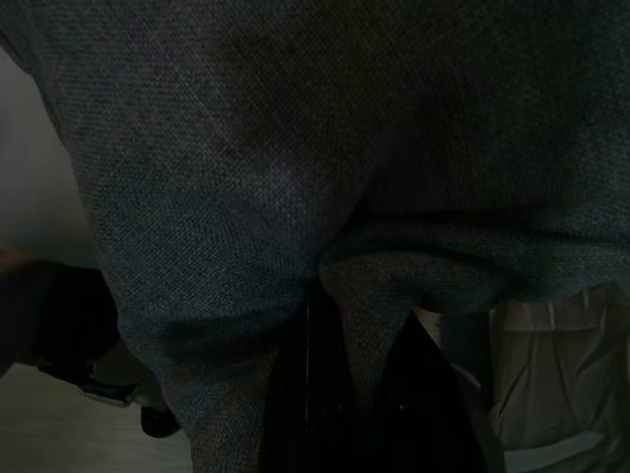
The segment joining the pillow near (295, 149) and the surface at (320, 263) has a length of 27 millimeters.
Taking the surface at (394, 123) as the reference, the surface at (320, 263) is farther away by 21 millimeters.
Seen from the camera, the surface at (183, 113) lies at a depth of 63 millimeters.
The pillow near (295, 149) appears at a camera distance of 62 millimeters.
